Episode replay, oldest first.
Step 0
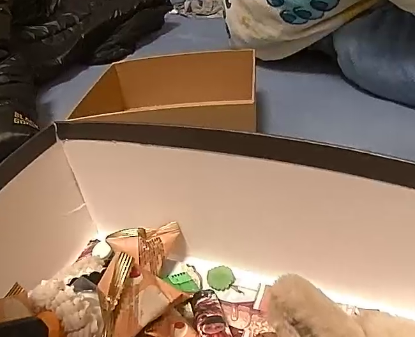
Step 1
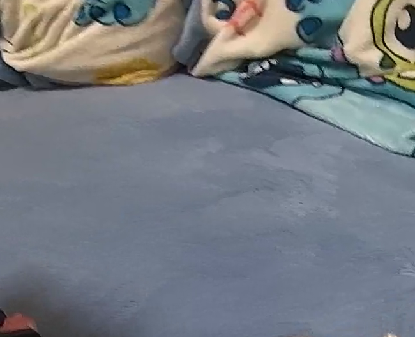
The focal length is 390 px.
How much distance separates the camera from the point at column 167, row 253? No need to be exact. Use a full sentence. From the viewpoint of this photo, the point at column 167, row 253 is 199 millimeters away.
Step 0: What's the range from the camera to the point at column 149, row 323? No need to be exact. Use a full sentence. The scene depth at the point at column 149, row 323 is 202 millimeters.
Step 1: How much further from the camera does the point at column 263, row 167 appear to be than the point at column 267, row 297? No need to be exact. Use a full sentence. Relative to the camera, the point at column 263, row 167 is deeper than the point at column 267, row 297 by 94 millimeters.
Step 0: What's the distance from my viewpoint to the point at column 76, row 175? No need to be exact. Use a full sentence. The scene depth at the point at column 76, row 175 is 323 millimeters.
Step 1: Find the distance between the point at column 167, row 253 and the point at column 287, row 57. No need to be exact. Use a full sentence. The distance of the point at column 167, row 253 from the point at column 287, row 57 is about 277 millimeters.
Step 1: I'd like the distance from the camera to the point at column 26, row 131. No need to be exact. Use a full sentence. As far as I can tell, the point at column 26, row 131 is 354 millimeters from the camera.
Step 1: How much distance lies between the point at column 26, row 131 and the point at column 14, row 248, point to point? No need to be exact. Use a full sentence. The straight-line distance between the point at column 26, row 131 and the point at column 14, row 248 is 175 millimeters.
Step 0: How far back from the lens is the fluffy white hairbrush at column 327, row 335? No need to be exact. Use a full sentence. The fluffy white hairbrush at column 327, row 335 has a depth from the camera of 168 millimeters.
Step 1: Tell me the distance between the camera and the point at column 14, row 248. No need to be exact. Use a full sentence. Looking through the camera, the point at column 14, row 248 is about 213 millimeters away.
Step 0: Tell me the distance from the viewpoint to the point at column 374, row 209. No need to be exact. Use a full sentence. From where the picture was taken, the point at column 374, row 209 is about 208 millimeters away.
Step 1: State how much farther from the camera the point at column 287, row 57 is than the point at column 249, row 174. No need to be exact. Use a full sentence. The additional distance from the camera to the point at column 287, row 57, beyond the point at column 249, row 174, is 142 millimeters.
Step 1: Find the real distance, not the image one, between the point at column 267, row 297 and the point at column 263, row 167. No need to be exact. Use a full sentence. The distance from the point at column 267, row 297 to the point at column 263, row 167 is 112 millimeters.
